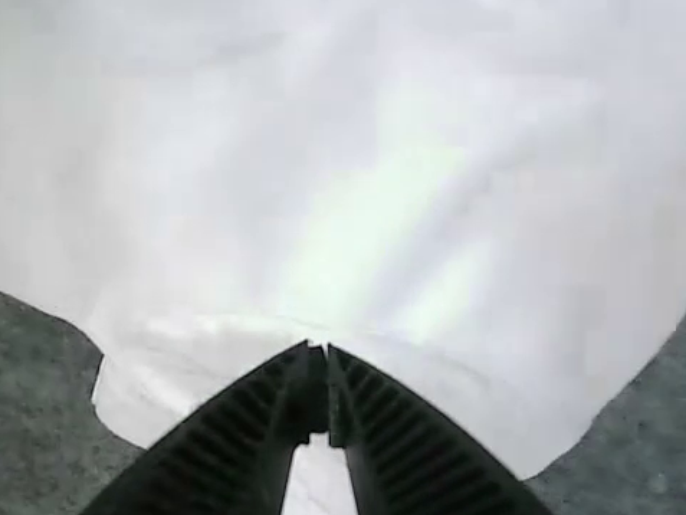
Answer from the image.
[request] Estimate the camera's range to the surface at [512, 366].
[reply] Approximately 7.8 in
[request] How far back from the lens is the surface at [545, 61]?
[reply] Approximately 6.4 in
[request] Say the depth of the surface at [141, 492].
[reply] Approximately 3.6 in
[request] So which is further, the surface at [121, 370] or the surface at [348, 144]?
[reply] The surface at [121, 370]
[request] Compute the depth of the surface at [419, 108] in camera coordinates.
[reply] Approximately 6.7 in
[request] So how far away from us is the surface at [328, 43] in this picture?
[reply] Approximately 6.5 in
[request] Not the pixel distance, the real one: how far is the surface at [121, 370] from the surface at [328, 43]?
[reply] Approximately 4.6 in
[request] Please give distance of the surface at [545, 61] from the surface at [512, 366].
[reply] Approximately 3.5 in
